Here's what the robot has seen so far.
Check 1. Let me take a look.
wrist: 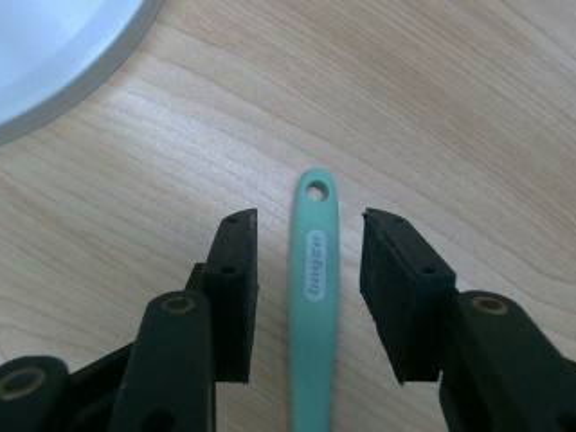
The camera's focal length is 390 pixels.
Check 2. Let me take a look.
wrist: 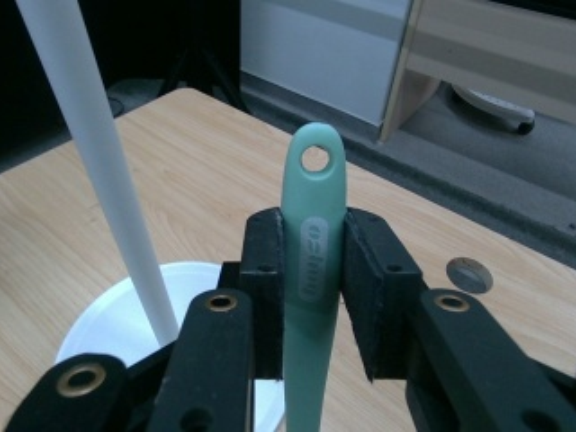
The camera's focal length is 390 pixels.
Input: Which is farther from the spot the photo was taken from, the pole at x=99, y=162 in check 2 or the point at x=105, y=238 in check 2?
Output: point at x=105, y=238 in check 2
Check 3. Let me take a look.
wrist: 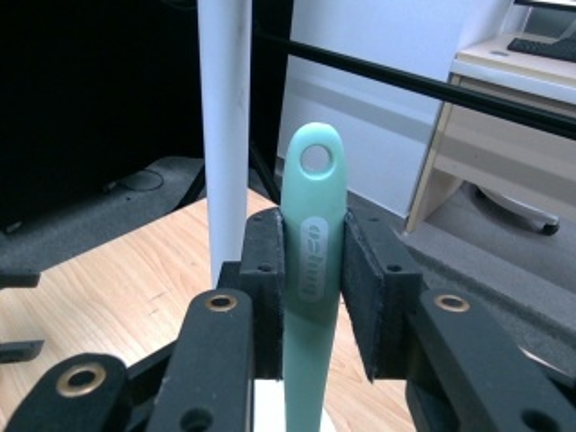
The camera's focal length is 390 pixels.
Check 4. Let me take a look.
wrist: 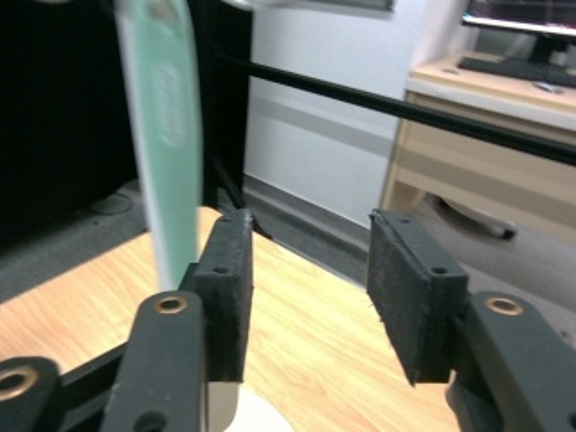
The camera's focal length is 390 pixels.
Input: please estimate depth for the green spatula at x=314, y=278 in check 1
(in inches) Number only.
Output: 5.4
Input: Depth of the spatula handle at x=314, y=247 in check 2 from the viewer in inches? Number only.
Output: 4.0
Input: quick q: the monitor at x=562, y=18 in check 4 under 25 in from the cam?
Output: No
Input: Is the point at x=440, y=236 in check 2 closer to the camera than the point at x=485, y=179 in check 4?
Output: Yes
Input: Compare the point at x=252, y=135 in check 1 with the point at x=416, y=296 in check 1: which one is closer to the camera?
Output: point at x=416, y=296 in check 1
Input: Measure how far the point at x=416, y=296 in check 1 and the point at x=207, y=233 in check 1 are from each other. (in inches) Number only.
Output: 3.5
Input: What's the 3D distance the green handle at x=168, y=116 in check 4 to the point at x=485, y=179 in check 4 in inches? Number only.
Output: 55.1
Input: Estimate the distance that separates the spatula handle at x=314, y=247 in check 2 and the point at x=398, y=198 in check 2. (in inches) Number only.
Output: 17.1
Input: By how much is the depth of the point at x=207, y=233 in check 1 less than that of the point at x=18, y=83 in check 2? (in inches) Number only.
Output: 46.4
